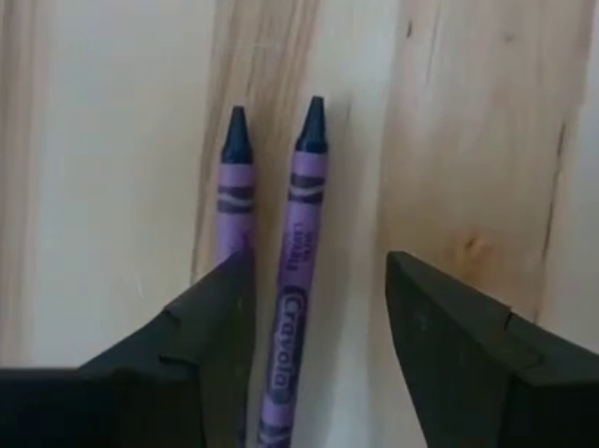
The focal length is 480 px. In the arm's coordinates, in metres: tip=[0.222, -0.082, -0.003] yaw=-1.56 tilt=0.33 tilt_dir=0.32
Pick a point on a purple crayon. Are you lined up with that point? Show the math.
Purple crayon: pixel (309, 160)
Where the gripper would land: (323, 265)
Gap right in the picture ≈ -0.004 m
Gap up in the picture ≈ 0.026 m
Picture right, in the arm's axes = (cos(yaw), sin(yaw)) = (cos(-1.56), sin(-1.56)) = (0.011, -1.000)
Picture up, in the arm's axes = (-sin(yaw), cos(yaw)) = (1.000, 0.011)
Move = gap right * picture right + gap up * picture up = -0.004 * (0.011, -1.000) + 0.026 * (1.000, 0.011) = (0.026, 0.004) m
Goal = tip + move = (0.222, -0.082) + (0.026, 0.004) = (0.248, -0.078) m
Length of the move = sqrt(0.026^2 + 0.004^2) = 0.026 m
Lined up (within 0.02 m)? 0.026 >= 0.02, so no
